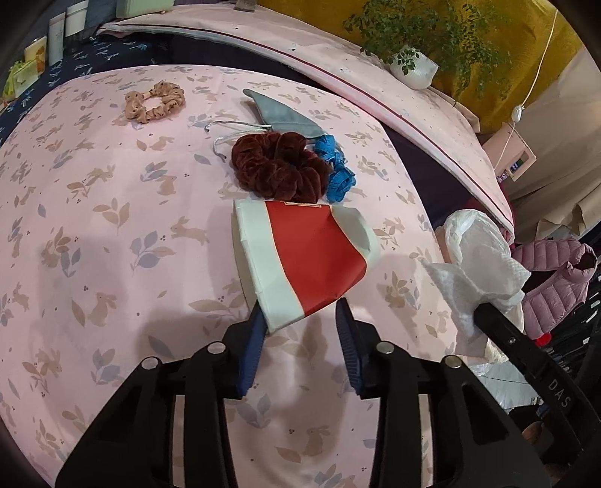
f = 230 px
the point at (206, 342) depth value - 0.120 meters
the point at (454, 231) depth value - 0.248 meters
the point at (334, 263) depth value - 0.132 meters
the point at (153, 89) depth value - 0.185 meters
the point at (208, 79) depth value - 0.248 meters
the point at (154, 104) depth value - 0.192 meters
